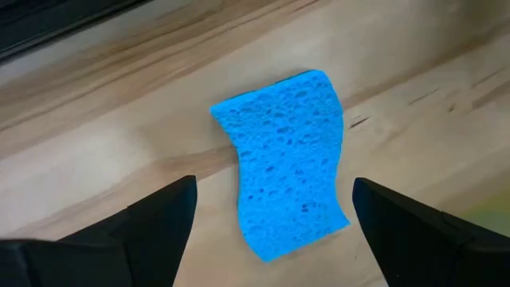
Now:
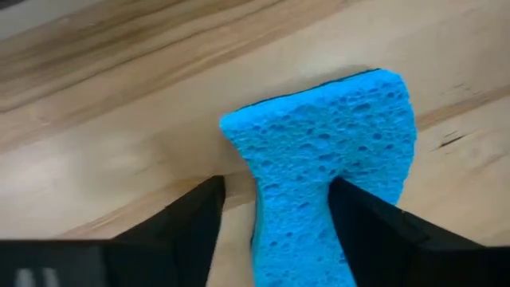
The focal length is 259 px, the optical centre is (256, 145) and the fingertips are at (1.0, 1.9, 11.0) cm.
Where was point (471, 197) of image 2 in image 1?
[382, 162]
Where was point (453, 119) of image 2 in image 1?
[356, 106]
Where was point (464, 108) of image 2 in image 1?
[362, 97]
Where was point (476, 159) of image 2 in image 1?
[381, 135]
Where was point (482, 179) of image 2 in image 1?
[388, 150]
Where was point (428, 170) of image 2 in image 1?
[346, 143]
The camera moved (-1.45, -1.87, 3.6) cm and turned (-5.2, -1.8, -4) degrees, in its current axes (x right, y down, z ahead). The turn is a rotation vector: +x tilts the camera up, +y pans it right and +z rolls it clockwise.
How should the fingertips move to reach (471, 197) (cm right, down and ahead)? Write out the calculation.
Match in image 1: (382, 162)
Lens distortion: small
Without the rotation = (382, 162) rotated by (5.2, 1.8, 4) degrees = (391, 148)
Disparity in x = 391 - 471 = -80 px
Pixels from centre = 391 - 256 = 135 px
Depth = (focal length * move right - pixels from centre * move ahead) / disparity = (259 * (-1.45) - 135 * 3.6) / (-80) = (-375.55 - 486) / (-80) = -861.55 / (-80) = 10.8 cm
Right of the camera = (x - centre x) * depth / focal length = (471 - 256) * 10.8 / 259 = 9.0 cm
Down from the camera = (y - centre y) * depth / focal length = (197 - 145) * 10.8 / 259 = 2.2 cm
Offset = (right, down, depth) - fingertips = (9.0, 2.2, 10.8) - (1.0, 1.9, 11.0) = (8.0, 0.3, -0.2) cm
Between the fingers? no
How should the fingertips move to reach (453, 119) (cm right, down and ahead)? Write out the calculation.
Match in image 1: (356, 106)
Lens distortion: small
Without the rotation = (356, 106) rotated by (5.2, 1.8, 4) degrees = (371, 89)
Disparity in x = 371 - 453 = -82 px
Pixels from centre = 371 - 256 = 115 px
Depth = (focal length * move right - pixels from centre * move ahead) / disparity = (259 * (-1.45) - 115 * 3.6) / (-82) = (-375.55 - 414) / (-82) = -789.55 / (-82) = 9.6 cm
Right of the camera = (x - centre x) * depth / focal length = (453 - 256) * 9.6 / 259 = 7.3 cm
Down from the camera = (y - centre y) * depth / focal length = (119 - 145) * 9.6 / 259 = -1.0 cm
Offset = (right, down, depth) - fingertips = (7.3, -1.0, 9.6) - (1.0, 1.9, 11.0) = (6.3, -2.9, -1.4) cm
Between the fingers? no
